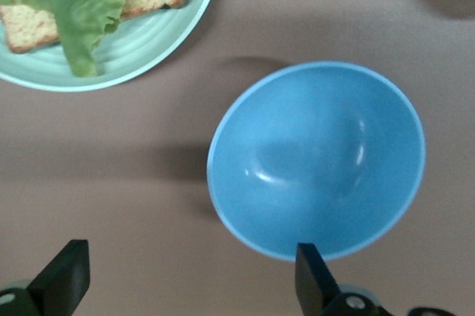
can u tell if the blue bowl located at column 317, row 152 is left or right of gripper right
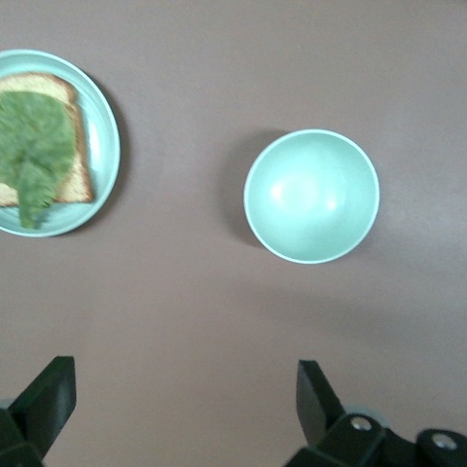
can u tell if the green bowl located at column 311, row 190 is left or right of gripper right
